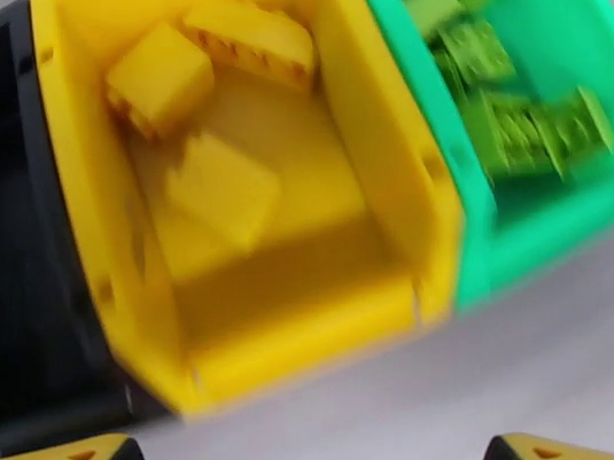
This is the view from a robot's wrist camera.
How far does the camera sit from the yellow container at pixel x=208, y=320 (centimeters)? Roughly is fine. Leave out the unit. 21
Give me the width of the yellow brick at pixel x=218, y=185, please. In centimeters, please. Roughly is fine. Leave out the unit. 4
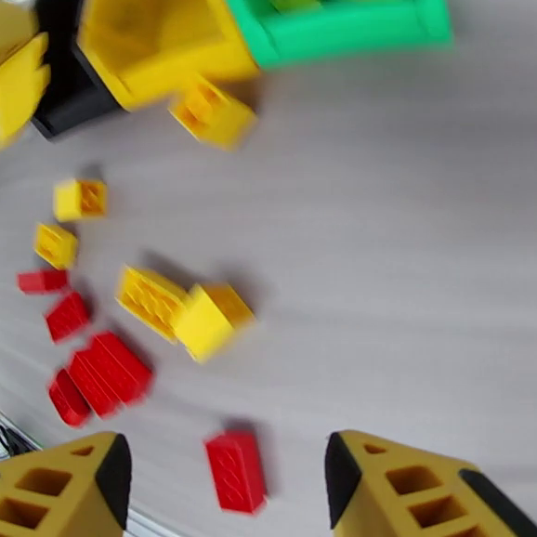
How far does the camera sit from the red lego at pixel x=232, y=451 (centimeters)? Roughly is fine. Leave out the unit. 25
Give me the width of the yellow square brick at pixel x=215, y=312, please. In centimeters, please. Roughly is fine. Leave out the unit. 5
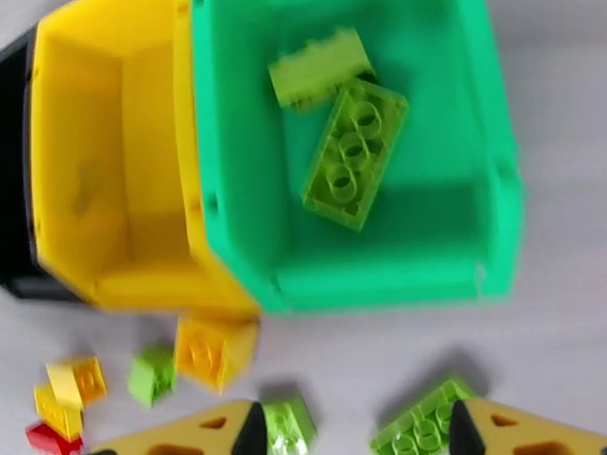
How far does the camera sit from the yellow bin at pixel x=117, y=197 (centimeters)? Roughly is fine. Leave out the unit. 25
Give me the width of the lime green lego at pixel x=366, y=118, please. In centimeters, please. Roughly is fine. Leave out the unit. 3
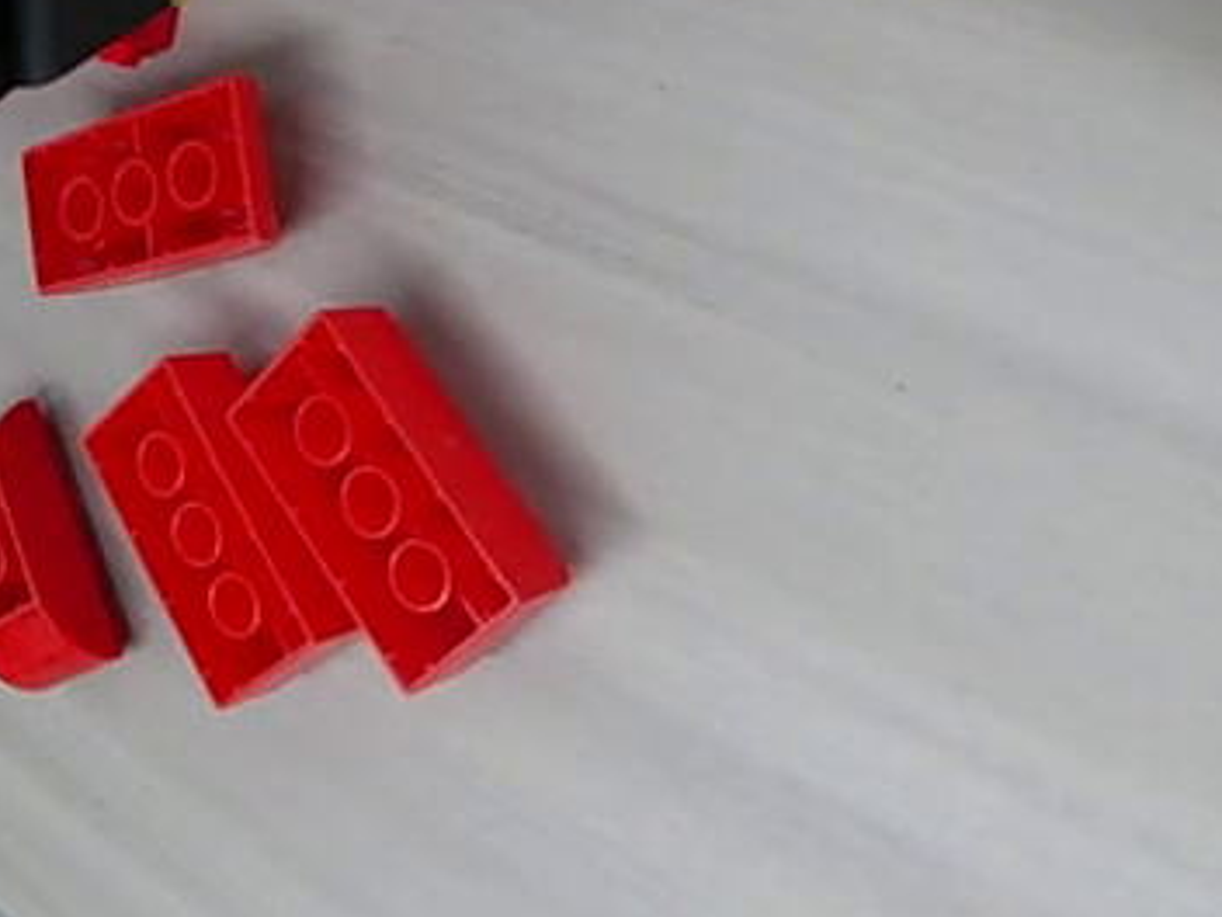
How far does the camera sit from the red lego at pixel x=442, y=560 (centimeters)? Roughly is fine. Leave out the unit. 25
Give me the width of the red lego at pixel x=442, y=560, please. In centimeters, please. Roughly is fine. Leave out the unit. 4
